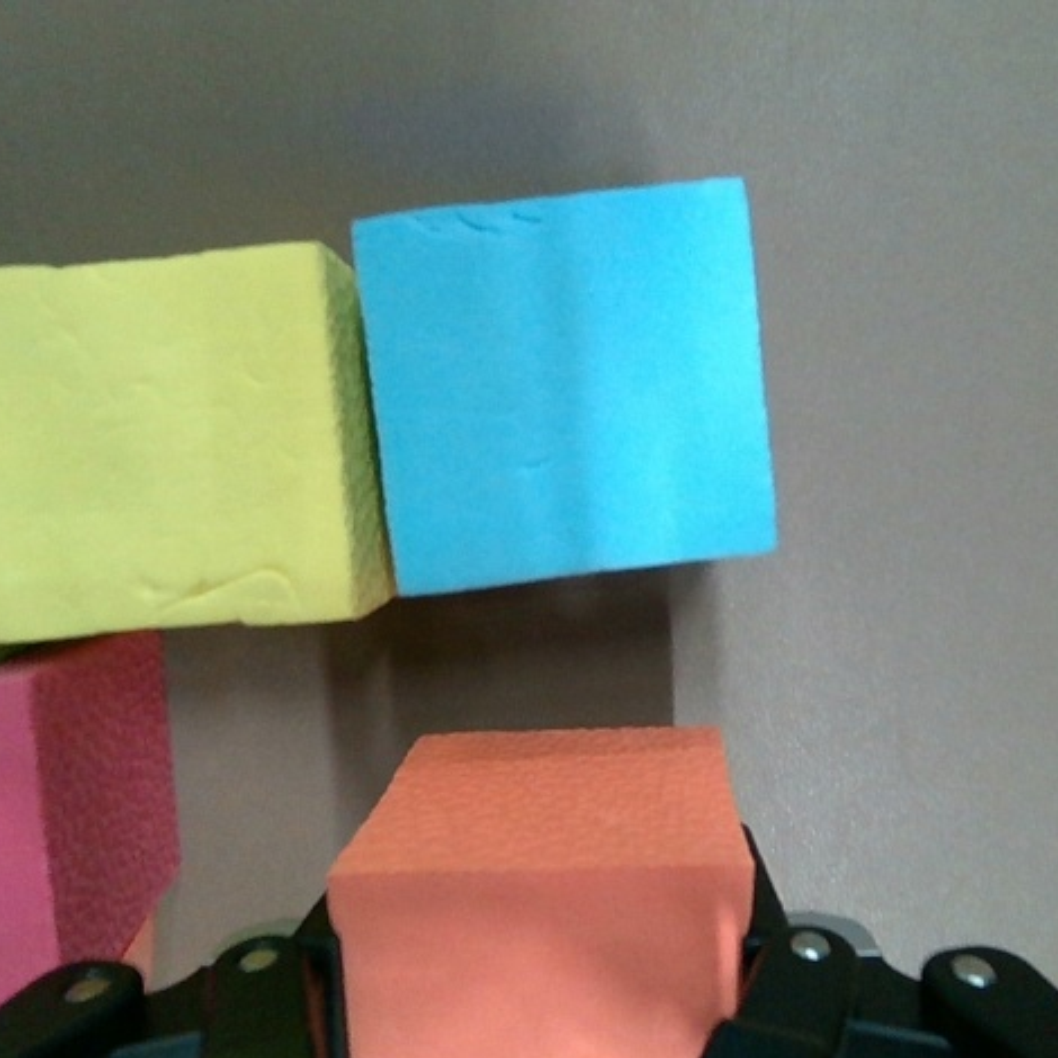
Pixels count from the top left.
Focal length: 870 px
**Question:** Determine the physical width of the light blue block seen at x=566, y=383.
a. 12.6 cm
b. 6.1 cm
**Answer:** b. 6.1 cm

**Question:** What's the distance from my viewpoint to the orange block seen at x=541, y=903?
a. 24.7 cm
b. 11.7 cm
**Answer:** b. 11.7 cm

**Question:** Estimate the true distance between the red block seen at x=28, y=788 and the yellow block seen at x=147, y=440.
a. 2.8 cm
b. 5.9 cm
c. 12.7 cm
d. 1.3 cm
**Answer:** b. 5.9 cm

